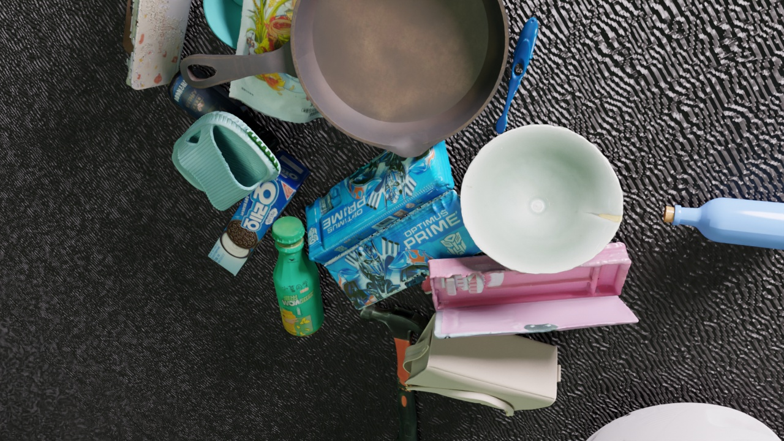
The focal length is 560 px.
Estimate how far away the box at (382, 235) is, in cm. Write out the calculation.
Endpoints: (310, 259), (454, 190)
Actual size ≈ 20.5 cm
Size in the image = √((454 − 310)² + (259 − 190)²) = 160 px
Distance from the camera = focal length × actual size ÷ size in the image = 560 × 20.5 ÷ 160 = 71.8 cm
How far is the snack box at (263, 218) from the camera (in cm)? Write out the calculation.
Endpoints: (296, 160), (219, 265)
Actual size ≈ 19.5 cm
Size in the image = √((296 − 219)² + (265 − 160)²) = 130 px
Distance from the camera = focal length × actual size ÷ size in the image = 560 × 19.5 ÷ 130 = 84.0 cm
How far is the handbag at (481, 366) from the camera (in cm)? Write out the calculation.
Endpoints: (406, 349), (557, 387)
Actual size ≈ 22.2 cm
Size in the image = √((557 − 406)² + (387 − 349)²) = 156 px
Distance from the camera = focal length × actual size ÷ size in the image = 560 × 22.2 ÷ 156 = 79.7 cm
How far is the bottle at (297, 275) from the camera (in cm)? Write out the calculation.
Endpoints: (287, 216), (303, 336)
Actual size ≈ 18.3 cm
Size in the image = √((303 − 287)² + (336 − 216)²) = 121 px
Distance from the camera = focal length × actual size ÷ size in the image = 560 × 18.3 ÷ 121 = 84.7 cm
